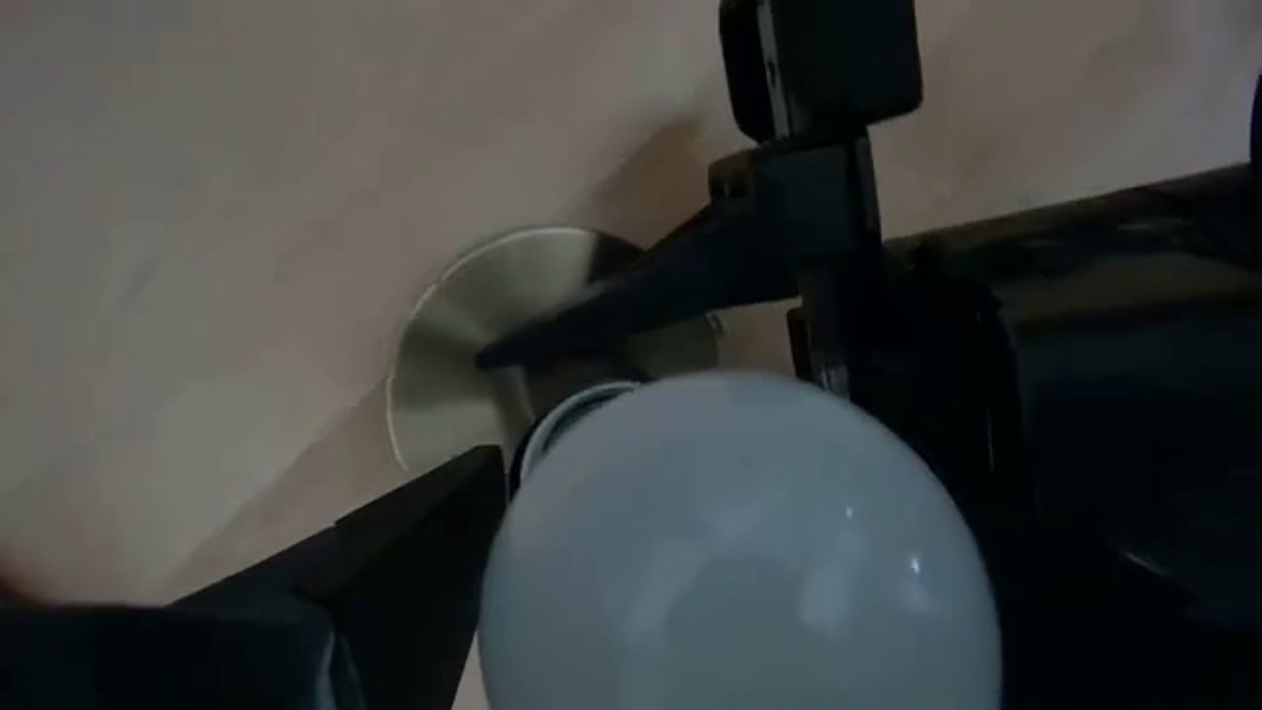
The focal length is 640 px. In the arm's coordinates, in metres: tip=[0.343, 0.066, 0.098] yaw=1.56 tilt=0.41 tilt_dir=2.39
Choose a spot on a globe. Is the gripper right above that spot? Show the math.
Globe: at (740, 543)
Going straight down, the gripper lands at: (698, 466)
Offset right in the image ≈ -0.014 m, after correcting for the viewing angle (in raw pixels, the point is right of the landing spot)
Offset up in the image ≈ 0.003 m
Image right, in the arm's axes = (cos(yaw), sin(yaw)) = (cos(1.56), sin(1.56)) = (0.011, 1.000)
Image up, in the arm's axes = (-sin(yaw), cos(yaw)) = (-1.000, 0.011)
Move = offset right × image right + offset up × image up = -0.014 × (0.011, 1.000) + 0.003 × (-1.000, 0.011) = (-0.003, -0.014) m
Goal = tip + move = (0.343, 0.066) + (-0.003, -0.014) = (0.340, 0.052) m
Distance to move = √((-0.003)² + (-0.014)²) = 0.014 m
Lined up (within 0.02 m)? 0.014 < 0.02, so yes
